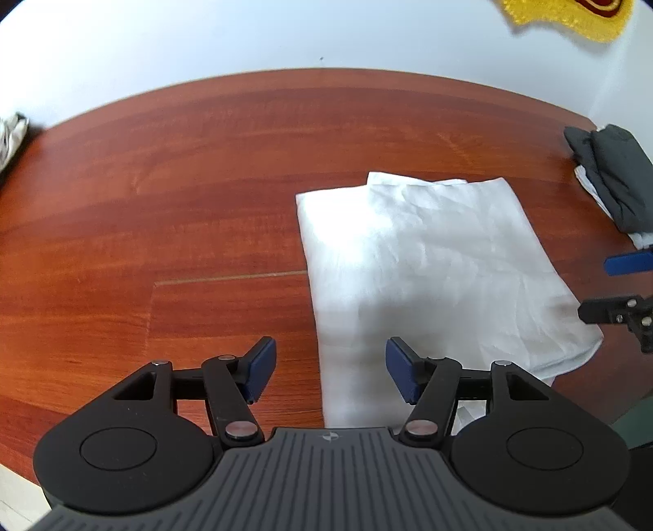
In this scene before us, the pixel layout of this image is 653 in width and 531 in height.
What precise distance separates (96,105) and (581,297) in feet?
3.13

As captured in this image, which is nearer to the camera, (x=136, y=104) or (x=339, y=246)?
(x=339, y=246)

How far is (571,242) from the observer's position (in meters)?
0.33

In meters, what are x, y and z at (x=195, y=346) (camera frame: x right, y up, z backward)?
(-0.114, -0.060, -0.226)

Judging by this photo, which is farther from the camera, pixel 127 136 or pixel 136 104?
pixel 136 104

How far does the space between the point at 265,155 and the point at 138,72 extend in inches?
17.18

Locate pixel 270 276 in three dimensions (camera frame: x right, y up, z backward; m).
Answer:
(-0.058, -0.005, -0.266)

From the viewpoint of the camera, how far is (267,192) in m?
0.32

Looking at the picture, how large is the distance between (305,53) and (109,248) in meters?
0.51

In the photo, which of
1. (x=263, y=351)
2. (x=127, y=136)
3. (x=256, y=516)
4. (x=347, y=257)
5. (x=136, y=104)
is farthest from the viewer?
(x=136, y=104)

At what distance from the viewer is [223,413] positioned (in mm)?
69

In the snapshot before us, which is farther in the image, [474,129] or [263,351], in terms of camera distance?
[474,129]

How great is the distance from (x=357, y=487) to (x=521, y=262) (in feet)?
0.99

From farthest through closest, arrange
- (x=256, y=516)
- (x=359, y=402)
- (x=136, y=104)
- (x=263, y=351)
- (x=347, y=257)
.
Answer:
(x=136, y=104) > (x=347, y=257) > (x=359, y=402) > (x=263, y=351) > (x=256, y=516)

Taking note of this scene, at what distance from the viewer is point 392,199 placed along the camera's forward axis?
0.30m

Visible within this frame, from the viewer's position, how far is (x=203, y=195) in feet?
1.02

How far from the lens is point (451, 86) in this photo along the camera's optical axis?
54.2cm

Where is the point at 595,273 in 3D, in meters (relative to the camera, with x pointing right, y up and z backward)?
(0.346, -0.002, -0.304)

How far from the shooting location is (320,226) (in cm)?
27.7

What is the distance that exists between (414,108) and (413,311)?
389 millimetres

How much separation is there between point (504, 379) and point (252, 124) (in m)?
0.43

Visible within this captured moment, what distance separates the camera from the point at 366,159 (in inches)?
14.48

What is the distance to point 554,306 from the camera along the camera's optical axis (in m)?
0.26
